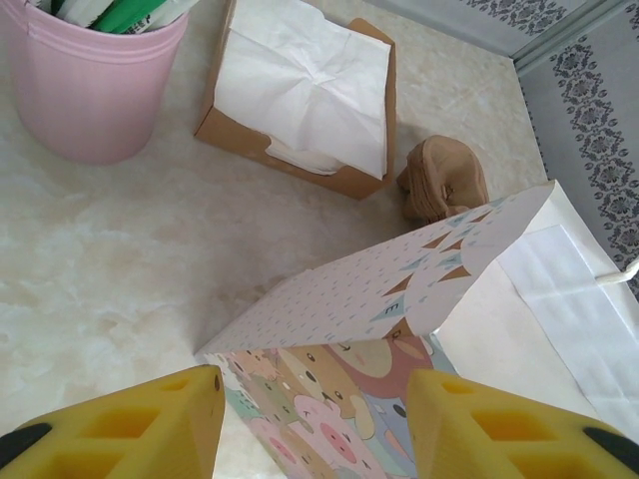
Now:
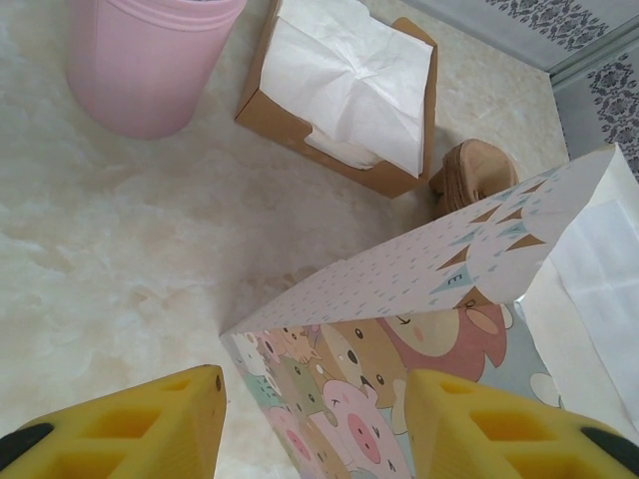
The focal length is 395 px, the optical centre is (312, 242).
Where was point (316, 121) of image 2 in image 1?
[274, 132]
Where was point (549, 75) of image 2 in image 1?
[513, 60]
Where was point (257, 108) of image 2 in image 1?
[214, 124]
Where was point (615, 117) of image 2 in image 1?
[578, 98]
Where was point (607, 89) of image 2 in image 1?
[569, 71]
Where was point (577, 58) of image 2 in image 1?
[539, 42]
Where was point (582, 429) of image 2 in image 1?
on the gripper
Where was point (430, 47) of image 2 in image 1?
[388, 46]
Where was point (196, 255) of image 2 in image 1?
[164, 276]
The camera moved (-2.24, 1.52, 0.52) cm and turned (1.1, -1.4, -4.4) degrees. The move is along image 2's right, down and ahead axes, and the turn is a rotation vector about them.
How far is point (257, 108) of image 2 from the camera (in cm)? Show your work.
In image 1: (214, 124)
Lens distortion: small
Corrected for the turn = (214, 124) rotated by (-1.1, 1.4, 4.4) degrees = (234, 126)
Parallax in x = 234 − 257 = -23 px
Pixels from centre = 234 − 312 = -78 px
Depth = (focal length × move right − pixels from centre × move ahead) / parallax = (395 × (-2.24) − (-78) × 0.52) / (-23) = (-884.8 − (-40.56)) / (-23) = -844.24 / (-23) = 36.7 cm
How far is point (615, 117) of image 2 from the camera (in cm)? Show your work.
In image 1: (578, 98)
Lens distortion: small
Corrected for the turn = (578, 98) rotated by (-1.1, 1.4, 4.4) degrees = (601, 125)
Parallax in x = 601 − 615 = -14 px
Pixels from centre = 601 − 312 = 289 px
Depth = (focal length × move right − pixels from centre × move ahead) / parallax = (395 × (-2.24) − 289 × 0.52) / (-14) = (-884.8 − 150.28) / (-14) = -1035.08 / (-14) = 73.9 cm
